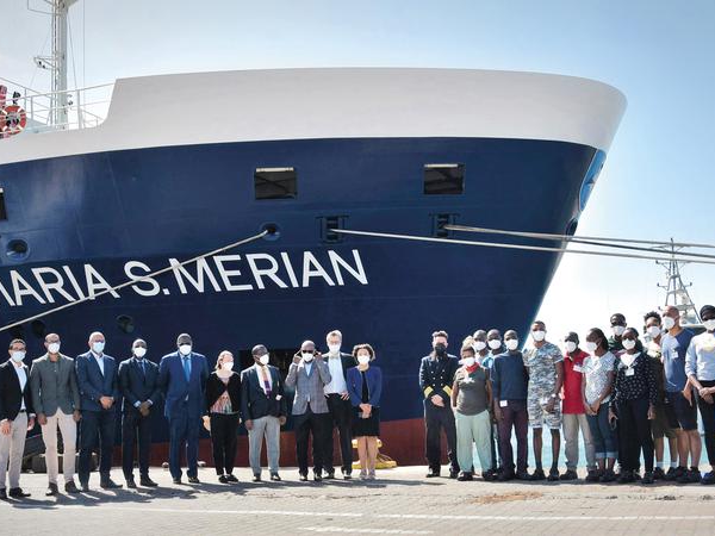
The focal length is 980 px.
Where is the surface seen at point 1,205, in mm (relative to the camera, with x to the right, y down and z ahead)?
(-5306, -934, 14885)

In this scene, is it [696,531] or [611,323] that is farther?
[611,323]

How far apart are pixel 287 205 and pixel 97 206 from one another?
2631 millimetres

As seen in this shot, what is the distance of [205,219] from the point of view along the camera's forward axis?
500 inches

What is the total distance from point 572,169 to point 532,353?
11.6 ft

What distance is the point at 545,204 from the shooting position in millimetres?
12716

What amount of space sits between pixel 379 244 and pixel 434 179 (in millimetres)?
1168

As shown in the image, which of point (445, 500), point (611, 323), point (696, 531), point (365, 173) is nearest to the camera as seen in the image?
point (696, 531)

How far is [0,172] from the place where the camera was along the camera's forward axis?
13857mm

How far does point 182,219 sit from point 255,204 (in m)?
0.99

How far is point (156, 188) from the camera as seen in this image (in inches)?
507

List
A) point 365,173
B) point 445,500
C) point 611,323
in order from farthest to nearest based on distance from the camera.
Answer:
point 365,173 → point 611,323 → point 445,500

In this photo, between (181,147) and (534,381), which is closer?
(534,381)

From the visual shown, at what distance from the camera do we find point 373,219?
12.5 metres

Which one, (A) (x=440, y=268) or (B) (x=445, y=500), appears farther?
(A) (x=440, y=268)

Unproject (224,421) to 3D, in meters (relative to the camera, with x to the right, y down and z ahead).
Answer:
(-1.50, 1.73, 11.21)

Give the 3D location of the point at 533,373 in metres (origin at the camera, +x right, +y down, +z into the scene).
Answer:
(1.86, 1.12, 10.38)

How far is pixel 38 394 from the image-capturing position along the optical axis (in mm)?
10048

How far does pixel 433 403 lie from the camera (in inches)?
433

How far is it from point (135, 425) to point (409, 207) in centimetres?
426

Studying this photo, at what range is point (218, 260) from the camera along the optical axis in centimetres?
1271

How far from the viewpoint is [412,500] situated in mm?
8606

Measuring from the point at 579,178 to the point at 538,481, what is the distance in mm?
4780
